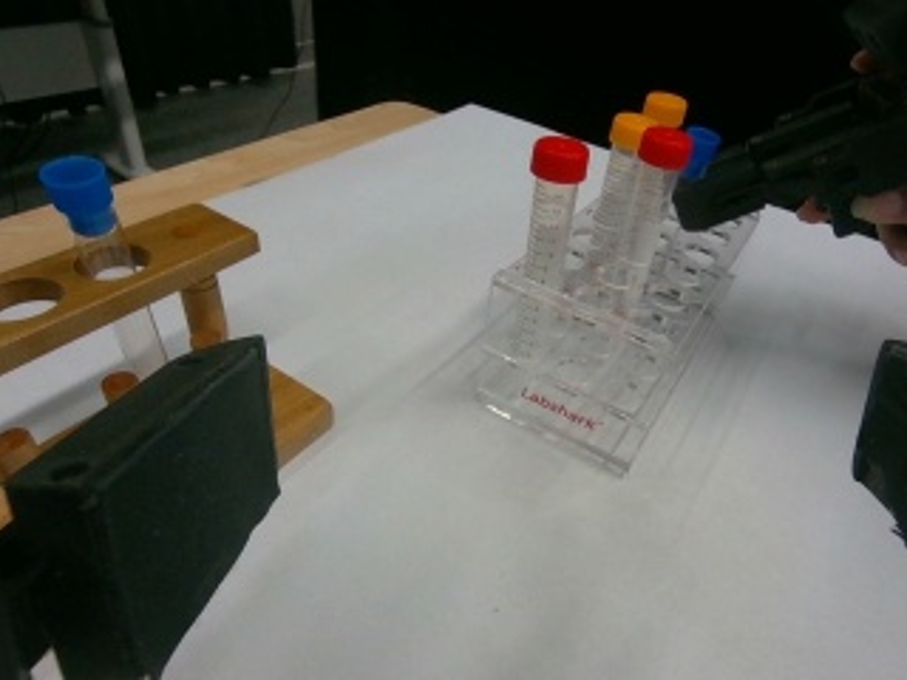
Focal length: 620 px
If you stood in front of the camera looking at it, would the blue cap at pixel [75, 179] be on your left?
No.

Drag the blue cap at pixel [75, 179] horizontally toward the nearest side edge of the frame. Which of its sides is at the front, right or left?
Left.

If the robot grabbed at the view's centre and missed the wooden tube rack at pixel [188, 242], which way should the next attempt move, left or right?
Left.

